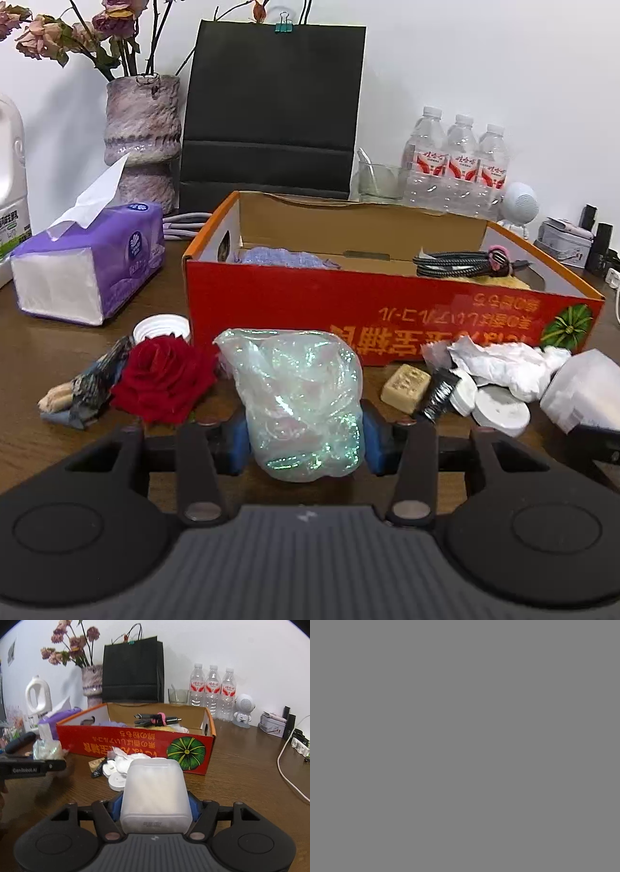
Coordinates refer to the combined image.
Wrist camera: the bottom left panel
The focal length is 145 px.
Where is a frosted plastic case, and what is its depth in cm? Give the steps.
Pixel: (155, 790)
Opposite edges: (123, 795), (187, 795)
Apparent size = 187 − 123 = 64 px
Real size ≈ 5.2 cm
Depth = focal length × real size / apparent size = 145 × 5.2 / 64 = 11.8 cm
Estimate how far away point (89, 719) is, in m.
0.371
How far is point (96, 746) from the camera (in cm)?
25.4
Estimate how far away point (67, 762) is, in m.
0.260
